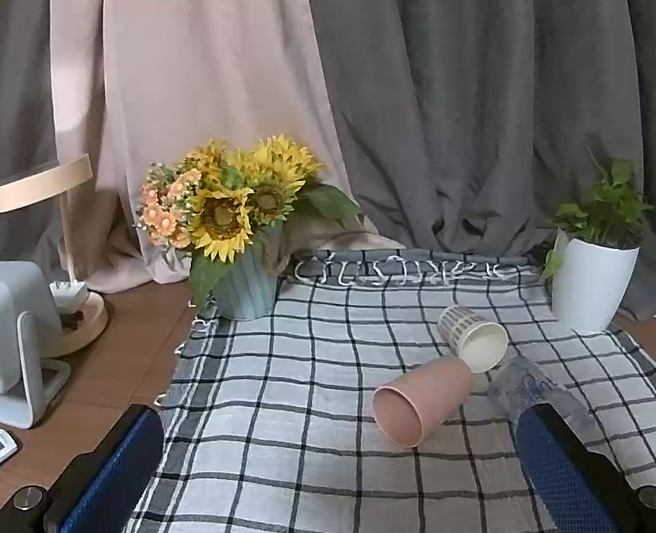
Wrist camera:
From where the picture was taken, the spot at (338, 297) is about 71.9 cm away.
The estimated depth of the spot at (115, 109) from the camera is 63.9 cm.
The image puts the spot at (298, 299) at a depth of 71.7 cm.
